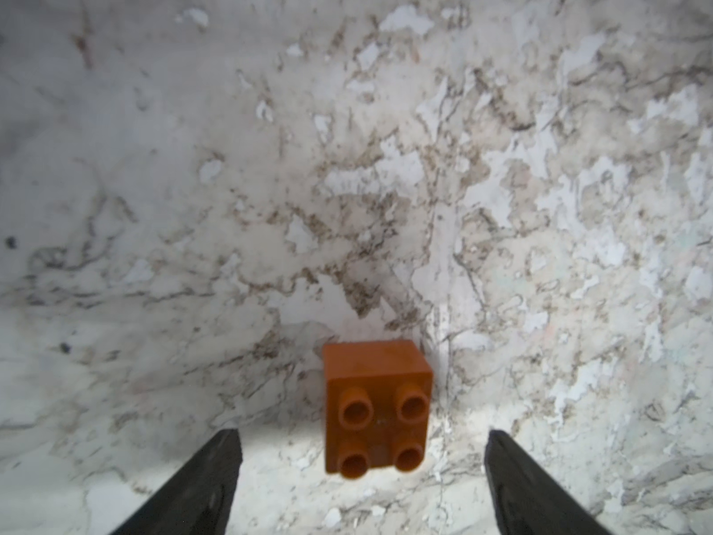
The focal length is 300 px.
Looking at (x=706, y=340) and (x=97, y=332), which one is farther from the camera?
(x=706, y=340)

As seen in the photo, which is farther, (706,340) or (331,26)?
(706,340)

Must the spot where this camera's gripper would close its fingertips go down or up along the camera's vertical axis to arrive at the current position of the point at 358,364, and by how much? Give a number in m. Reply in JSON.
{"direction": "up", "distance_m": 0.025}

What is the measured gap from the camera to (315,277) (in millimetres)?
95

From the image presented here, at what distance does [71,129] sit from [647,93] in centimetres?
16.9

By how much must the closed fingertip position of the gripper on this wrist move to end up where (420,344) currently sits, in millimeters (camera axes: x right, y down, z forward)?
(23, -26, 12)

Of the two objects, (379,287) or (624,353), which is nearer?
(379,287)

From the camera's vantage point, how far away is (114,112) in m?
0.076

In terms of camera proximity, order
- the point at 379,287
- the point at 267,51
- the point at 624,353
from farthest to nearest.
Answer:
the point at 624,353, the point at 379,287, the point at 267,51

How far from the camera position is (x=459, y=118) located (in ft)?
0.297

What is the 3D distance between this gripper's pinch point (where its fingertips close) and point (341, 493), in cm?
3.9

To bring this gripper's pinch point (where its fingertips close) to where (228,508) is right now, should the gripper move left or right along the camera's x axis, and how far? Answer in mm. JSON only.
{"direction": "left", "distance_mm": 39}

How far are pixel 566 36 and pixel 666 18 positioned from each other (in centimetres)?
3.5

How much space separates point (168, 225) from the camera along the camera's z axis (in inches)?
3.31

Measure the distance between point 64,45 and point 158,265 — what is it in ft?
0.170

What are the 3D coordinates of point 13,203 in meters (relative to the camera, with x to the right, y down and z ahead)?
(-0.087, -0.015, 0.077)

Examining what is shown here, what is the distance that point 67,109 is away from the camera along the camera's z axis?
0.074 meters

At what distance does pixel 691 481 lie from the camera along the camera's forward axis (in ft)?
0.501

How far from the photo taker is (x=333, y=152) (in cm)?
8.7

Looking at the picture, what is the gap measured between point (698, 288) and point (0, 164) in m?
0.236

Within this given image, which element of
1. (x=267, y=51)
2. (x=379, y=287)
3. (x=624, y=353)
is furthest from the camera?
(x=624, y=353)

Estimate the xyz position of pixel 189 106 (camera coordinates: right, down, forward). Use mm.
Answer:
(-43, -39, 78)

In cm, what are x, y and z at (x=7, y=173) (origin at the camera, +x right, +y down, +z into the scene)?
(-8.7, -2.2, 7.5)

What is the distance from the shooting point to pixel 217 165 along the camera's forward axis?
8.3 cm

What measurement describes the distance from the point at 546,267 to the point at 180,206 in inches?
4.75

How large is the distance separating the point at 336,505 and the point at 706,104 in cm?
19.1

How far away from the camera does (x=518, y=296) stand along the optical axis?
0.109 metres
